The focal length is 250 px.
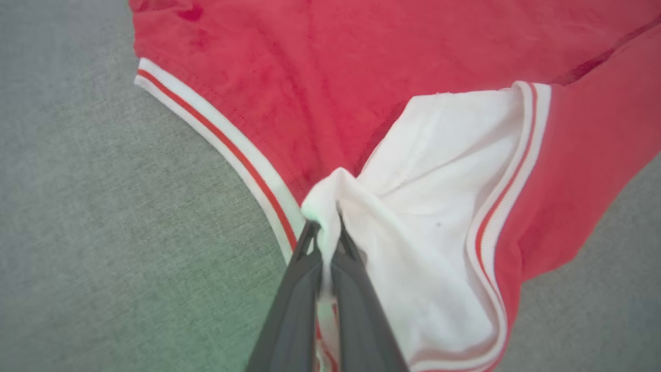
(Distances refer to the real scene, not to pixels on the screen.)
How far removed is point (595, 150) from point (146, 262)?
0.231m

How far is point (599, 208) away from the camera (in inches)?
4.96

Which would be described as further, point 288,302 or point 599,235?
point 599,235

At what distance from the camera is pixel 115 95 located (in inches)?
5.36

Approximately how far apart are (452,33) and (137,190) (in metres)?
0.189

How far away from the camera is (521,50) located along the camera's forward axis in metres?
0.144

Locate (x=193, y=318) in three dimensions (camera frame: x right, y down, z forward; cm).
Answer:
(-6.0, 6.2, 10.9)

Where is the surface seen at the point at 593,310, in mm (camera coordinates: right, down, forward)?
(135, 68, 121)

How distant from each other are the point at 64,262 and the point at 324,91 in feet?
0.490

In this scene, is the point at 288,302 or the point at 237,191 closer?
the point at 288,302

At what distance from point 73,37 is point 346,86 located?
0.557 feet

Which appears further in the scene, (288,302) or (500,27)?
(500,27)

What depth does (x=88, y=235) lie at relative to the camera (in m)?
0.115

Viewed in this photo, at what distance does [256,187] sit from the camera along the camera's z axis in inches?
4.77

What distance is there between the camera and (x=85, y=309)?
0.107m

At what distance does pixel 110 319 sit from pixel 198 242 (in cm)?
5.0

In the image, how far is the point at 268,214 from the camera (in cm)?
11.9

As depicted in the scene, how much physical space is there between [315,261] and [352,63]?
0.106 meters

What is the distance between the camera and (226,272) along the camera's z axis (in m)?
0.114

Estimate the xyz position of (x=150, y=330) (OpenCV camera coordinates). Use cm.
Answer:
(-7.9, 6.7, 10.7)

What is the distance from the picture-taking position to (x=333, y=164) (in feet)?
0.398
